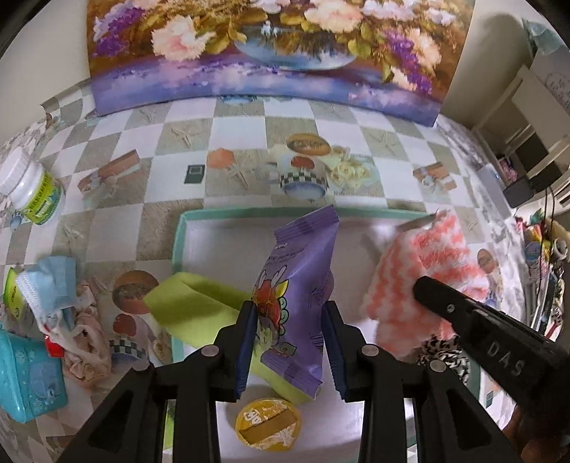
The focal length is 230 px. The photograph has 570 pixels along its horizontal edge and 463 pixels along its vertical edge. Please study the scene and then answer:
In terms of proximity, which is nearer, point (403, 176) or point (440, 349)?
point (440, 349)

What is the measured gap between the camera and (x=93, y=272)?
6.61 inches

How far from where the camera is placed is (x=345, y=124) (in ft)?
0.965

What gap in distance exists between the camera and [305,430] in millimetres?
141

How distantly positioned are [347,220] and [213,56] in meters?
0.277

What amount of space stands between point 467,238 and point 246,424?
0.349m

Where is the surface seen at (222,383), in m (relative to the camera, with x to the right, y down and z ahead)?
(-0.021, 0.050, 0.062)

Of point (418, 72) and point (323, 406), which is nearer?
point (323, 406)

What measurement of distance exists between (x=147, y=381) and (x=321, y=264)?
0.302 feet

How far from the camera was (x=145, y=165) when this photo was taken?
0.732 feet

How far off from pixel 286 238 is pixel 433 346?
6.66 inches

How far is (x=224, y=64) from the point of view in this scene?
24.7 centimetres

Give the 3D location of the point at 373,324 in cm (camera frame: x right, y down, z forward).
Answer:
(8.2, 8.5, 18.9)

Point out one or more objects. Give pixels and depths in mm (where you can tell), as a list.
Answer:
- flat yellow-green cloth (197, 309): 136 mm
- teal plastic box (20, 373)
- crumpled blue face mask (49, 287)
- glossy checked tablecloth (235, 128): 260 mm
- teal-rimmed tray (180, 238): 170 mm
- crinkly purple snack packet (300, 290): 107 mm

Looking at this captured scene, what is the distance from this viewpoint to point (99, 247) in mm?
179

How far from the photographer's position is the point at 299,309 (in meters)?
0.107

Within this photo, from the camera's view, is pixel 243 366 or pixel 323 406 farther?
pixel 323 406

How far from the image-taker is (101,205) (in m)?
0.196
